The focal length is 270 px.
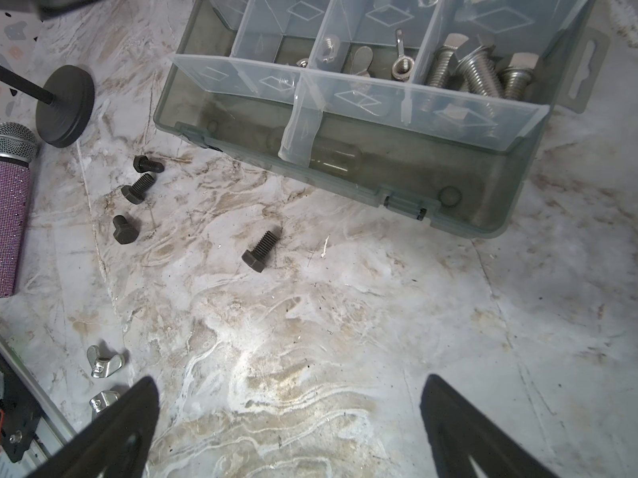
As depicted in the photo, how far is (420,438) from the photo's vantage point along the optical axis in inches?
7.88

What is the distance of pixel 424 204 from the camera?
0.565 feet

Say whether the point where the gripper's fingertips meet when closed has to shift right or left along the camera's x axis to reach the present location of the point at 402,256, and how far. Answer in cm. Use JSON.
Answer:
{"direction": "right", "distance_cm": 7.3}

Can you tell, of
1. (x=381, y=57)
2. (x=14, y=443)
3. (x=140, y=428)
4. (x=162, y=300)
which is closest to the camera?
(x=140, y=428)

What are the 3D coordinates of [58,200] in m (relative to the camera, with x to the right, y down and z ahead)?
(-0.377, -0.052, 0.347)

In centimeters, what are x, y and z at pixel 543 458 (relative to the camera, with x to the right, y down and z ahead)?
(13.7, 12.6, 18.2)

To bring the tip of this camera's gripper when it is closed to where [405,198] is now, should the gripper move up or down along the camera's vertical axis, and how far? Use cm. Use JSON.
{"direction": "up", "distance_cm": 7.3}

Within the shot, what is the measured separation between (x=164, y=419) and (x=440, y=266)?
294 millimetres

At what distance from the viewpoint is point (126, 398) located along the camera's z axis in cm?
7.5

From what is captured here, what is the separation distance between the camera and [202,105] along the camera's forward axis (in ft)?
0.93

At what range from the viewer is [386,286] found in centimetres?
21.8

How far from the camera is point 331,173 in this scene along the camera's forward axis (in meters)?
0.24

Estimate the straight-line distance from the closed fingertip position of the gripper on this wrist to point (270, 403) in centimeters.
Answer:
16.4

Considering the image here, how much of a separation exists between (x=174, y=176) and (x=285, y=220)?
0.494ft

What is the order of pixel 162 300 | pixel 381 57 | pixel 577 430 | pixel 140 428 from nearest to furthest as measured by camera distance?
pixel 140 428, pixel 577 430, pixel 381 57, pixel 162 300

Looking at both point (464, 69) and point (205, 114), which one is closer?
point (464, 69)

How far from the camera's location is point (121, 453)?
2.82 inches

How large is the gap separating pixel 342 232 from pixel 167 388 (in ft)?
0.76

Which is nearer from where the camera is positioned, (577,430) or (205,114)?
(577,430)

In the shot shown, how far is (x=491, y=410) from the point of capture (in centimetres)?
19.2

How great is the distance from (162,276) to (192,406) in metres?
0.13

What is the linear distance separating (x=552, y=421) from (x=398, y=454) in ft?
0.32

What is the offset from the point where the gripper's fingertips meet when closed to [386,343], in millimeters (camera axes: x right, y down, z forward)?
(61, 25, 118)

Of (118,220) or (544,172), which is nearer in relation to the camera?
(544,172)

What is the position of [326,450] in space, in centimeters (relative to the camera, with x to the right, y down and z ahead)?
(0.5, 15.6, 21.5)

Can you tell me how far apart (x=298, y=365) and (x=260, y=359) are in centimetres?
3.6

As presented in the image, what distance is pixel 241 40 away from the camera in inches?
8.53
